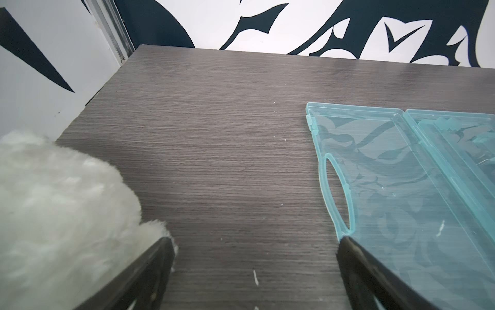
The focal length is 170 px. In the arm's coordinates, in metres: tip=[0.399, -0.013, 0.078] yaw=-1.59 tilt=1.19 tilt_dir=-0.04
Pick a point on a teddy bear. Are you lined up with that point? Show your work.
Teddy bear: at (53, 214)
Spot straight below the gripper: (246, 268)
Error right in the picture ≈ -0.091 m
Error up in the picture ≈ 0.006 m
Picture right, in the arm's axes = (cos(yaw), sin(yaw)) = (cos(-1.59), sin(-1.59)) = (-0.019, -1.000)
Picture up, in the arm's axes = (-sin(yaw), cos(yaw)) = (1.000, -0.019)
Move = error right × picture right + error up × picture up = -0.091 × (-0.019, -1.000) + 0.006 × (1.000, -0.019) = (0.008, 0.091) m
New position = tip + move = (0.399, -0.013) + (0.008, 0.091) = (0.407, 0.078) m
Distance to move = √(0.008² + 0.091²) = 0.091 m
Lined up (within 0.02 m)? 0.091 ≥ 0.02, so no
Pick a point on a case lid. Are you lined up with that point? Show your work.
Case lid: at (402, 188)
Spot straight below the gripper: (246, 268)
Error right in the picture ≈ 0.173 m
Error up in the picture ≈ 0.073 m
Picture right, in the arm's axes = (cos(yaw), sin(yaw)) = (cos(-1.59), sin(-1.59)) = (-0.019, -1.000)
Picture up, in the arm's axes = (-sin(yaw), cos(yaw)) = (1.000, -0.019)
Move = error right × picture right + error up × picture up = 0.173 × (-0.019, -1.000) + 0.073 × (1.000, -0.019) = (0.070, -0.174) m
New position = tip + move = (0.399, -0.013) + (0.070, -0.174) = (0.469, -0.187) m
Distance to move = √(0.070² + (-0.174)²) = 0.188 m
Lined up (within 0.02 m)? 0.188 ≥ 0.02, so no
